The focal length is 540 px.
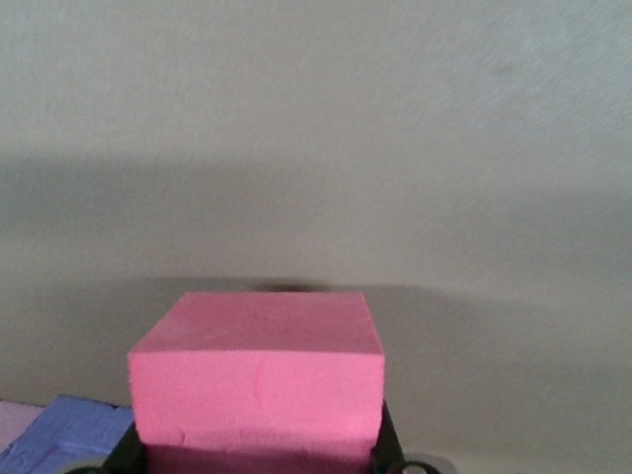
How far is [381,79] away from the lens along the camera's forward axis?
7.79 inches

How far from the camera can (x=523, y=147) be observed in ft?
0.660

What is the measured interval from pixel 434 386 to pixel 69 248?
159mm

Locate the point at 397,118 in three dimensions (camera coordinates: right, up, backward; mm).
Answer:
(30, 44, -200)

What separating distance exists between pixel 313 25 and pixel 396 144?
5.3 centimetres

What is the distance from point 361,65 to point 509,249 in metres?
0.090

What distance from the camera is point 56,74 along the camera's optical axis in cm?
20.2

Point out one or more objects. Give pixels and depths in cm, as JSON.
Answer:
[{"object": "red block", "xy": [257, 401], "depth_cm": 12.3}]

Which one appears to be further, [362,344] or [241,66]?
[241,66]

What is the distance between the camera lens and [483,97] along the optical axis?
198mm

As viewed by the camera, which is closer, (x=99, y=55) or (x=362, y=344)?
(x=362, y=344)

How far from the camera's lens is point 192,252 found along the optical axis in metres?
0.214

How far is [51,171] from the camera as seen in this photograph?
0.689 ft

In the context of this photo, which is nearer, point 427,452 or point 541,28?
point 541,28

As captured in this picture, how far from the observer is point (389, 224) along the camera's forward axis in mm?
209

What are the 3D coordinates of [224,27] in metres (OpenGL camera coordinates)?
(-0.034, 0.077, -0.196)

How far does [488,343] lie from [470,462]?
53 mm

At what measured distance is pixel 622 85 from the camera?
0.195 meters
